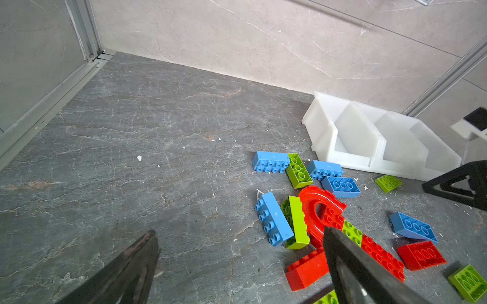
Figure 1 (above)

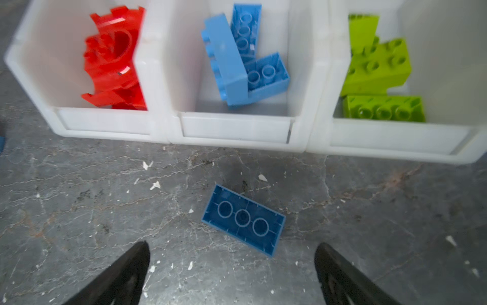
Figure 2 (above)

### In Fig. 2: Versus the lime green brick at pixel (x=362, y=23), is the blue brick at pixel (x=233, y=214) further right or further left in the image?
left

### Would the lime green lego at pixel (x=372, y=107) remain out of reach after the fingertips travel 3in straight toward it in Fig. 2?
yes

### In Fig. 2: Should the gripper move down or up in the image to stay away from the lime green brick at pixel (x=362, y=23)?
down

